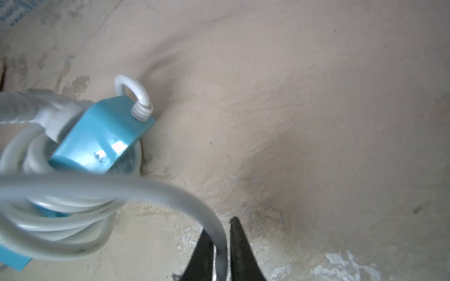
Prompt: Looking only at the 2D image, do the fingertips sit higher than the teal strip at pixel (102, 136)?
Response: No.

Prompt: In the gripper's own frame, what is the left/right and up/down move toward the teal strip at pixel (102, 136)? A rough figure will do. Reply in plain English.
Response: Move the gripper 8 centimeters to the left and 4 centimeters up.

